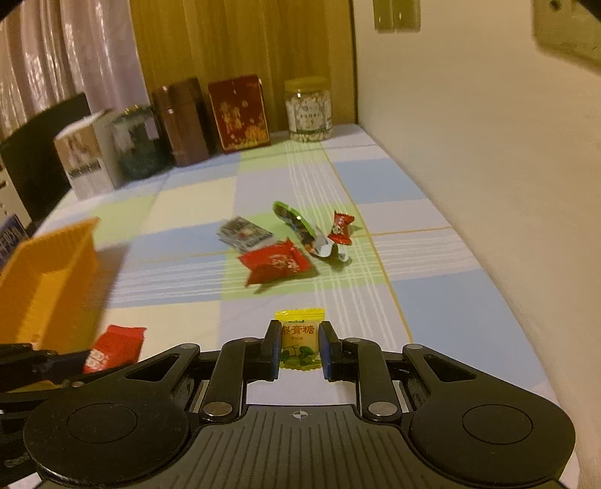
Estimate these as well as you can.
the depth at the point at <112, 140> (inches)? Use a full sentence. In camera coordinates, the point at <112, 140> has a depth of 20.1 in.
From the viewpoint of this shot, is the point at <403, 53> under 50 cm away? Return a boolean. True
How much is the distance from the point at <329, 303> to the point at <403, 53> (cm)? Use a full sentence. From the point at <329, 303> to the point at <403, 53> it is 40.1 cm.
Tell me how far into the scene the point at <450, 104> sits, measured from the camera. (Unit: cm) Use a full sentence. Measured from the camera, the point at <450, 104> is 27.1 cm away.
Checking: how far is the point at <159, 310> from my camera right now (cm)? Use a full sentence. From the lens, the point at <159, 310> is about 28.3 cm away.
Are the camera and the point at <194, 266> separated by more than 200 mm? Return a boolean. True
